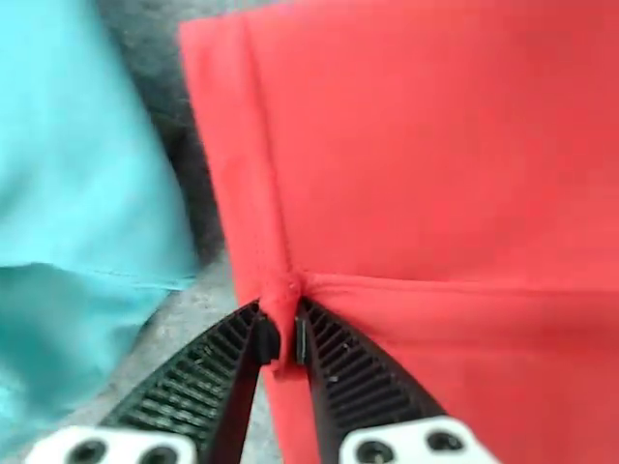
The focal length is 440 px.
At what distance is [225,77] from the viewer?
0.12 metres

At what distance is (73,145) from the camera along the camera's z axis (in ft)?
0.34

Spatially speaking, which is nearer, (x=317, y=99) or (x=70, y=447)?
(x=70, y=447)

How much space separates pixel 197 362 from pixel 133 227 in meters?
0.04

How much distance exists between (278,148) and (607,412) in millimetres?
132

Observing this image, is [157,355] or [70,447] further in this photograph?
[157,355]

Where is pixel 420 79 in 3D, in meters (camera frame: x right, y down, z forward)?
(0.034, -0.043, 0.126)

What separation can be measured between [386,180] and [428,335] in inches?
1.96

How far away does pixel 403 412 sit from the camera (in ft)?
0.27

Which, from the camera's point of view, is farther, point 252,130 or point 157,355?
point 157,355

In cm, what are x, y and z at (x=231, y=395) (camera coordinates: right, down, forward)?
(-1.4, 3.5, 9.1)

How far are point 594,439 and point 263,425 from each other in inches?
4.19

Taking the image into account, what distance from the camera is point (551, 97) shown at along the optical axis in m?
0.12

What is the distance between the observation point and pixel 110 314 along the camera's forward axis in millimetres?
137

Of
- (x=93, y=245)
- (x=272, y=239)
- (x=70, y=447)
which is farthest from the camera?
(x=272, y=239)

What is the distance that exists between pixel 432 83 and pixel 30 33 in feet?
0.34

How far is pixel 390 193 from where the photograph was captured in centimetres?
13.2

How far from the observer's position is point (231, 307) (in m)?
0.15

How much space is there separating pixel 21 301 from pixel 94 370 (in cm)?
2.9

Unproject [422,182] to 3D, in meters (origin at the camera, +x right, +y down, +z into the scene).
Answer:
(0.036, -0.014, 0.131)

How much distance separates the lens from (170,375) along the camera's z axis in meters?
0.09

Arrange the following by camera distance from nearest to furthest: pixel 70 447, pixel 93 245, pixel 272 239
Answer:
pixel 70 447
pixel 93 245
pixel 272 239

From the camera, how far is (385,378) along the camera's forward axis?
0.307ft
